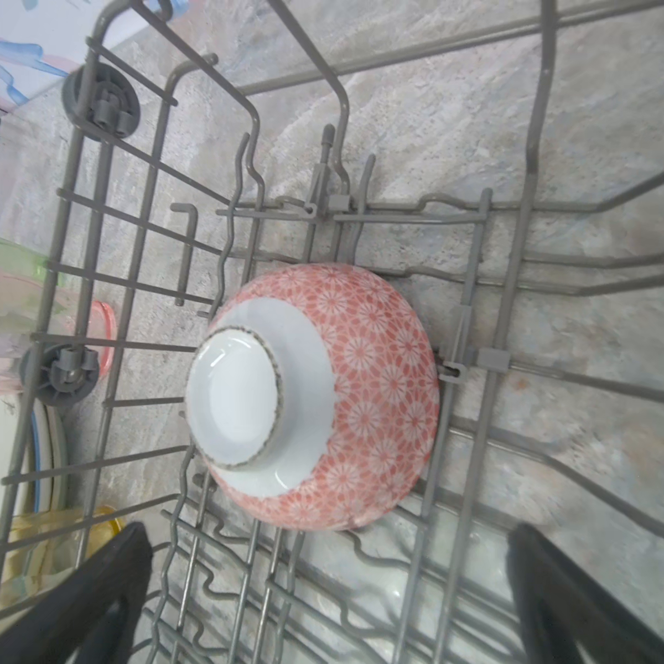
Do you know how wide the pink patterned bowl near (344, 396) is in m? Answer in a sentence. For the pink patterned bowl near (344, 396), the width is 0.098 meters.
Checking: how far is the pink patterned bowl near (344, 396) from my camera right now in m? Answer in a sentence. The pink patterned bowl near (344, 396) is at a depth of 0.126 meters.
